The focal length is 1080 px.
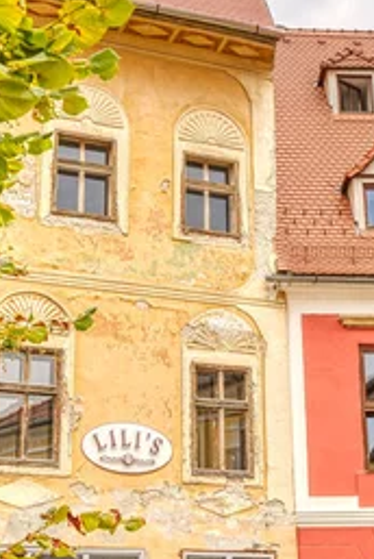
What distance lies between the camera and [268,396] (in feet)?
52.5

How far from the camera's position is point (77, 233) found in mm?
15799

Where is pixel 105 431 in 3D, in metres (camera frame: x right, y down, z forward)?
(-1.12, 2.11, 15.03)

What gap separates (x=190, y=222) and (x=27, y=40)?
13.9m

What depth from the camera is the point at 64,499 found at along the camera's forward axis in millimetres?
14422

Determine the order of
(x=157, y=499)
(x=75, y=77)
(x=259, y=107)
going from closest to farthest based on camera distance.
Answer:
1. (x=75, y=77)
2. (x=157, y=499)
3. (x=259, y=107)

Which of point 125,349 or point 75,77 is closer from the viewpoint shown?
point 75,77

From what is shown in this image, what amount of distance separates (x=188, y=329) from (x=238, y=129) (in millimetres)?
3589

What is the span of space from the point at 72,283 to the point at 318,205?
455cm

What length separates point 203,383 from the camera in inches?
626

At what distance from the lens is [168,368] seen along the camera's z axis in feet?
51.3

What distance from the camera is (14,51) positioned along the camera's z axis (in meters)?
2.75

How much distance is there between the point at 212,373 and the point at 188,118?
4097 millimetres

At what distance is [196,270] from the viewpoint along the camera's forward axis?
53.4ft

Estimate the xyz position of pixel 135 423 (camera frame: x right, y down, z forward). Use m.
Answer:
(-0.71, 2.01, 15.21)

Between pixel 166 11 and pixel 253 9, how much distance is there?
2815mm

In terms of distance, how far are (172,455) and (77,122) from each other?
517 centimetres

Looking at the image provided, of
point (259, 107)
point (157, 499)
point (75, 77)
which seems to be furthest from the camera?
point (259, 107)

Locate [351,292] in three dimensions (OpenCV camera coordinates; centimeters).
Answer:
(250, 20, 1640)

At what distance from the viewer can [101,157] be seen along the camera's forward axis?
54.3 ft

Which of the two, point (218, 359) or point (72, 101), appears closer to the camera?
point (72, 101)

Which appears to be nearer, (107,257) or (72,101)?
(72,101)

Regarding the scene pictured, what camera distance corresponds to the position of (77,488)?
14.6 m
